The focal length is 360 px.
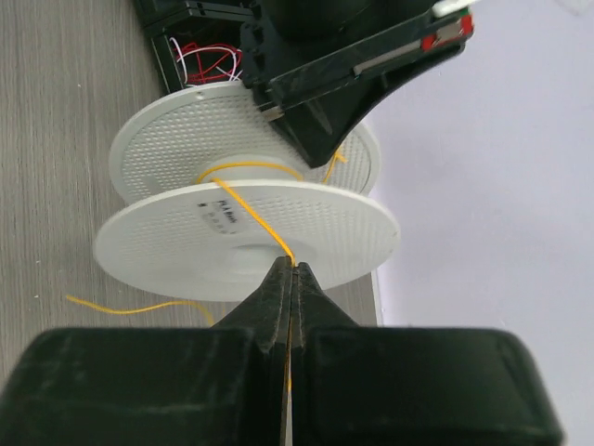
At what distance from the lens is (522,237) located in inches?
21.22

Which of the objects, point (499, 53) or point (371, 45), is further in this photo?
point (499, 53)

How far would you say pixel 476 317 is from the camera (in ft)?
1.938

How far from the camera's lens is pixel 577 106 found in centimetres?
48.6

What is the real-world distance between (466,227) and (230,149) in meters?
0.496

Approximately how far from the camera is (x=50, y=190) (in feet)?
1.252

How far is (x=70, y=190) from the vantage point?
0.393 m

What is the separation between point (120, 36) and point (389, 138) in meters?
0.484

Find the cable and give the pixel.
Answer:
(258, 218)

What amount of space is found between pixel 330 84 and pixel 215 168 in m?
0.109

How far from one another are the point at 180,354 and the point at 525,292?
61.9 cm

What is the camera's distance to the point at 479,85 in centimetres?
58.2

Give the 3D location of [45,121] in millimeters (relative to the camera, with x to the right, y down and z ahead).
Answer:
(-272, -109, 388)

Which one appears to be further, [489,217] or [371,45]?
[489,217]

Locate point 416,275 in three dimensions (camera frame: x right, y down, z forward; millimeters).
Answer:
(219, 98, 673)

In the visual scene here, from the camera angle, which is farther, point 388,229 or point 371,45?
point 388,229

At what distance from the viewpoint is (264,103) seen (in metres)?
0.164

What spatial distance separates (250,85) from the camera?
0.168 meters
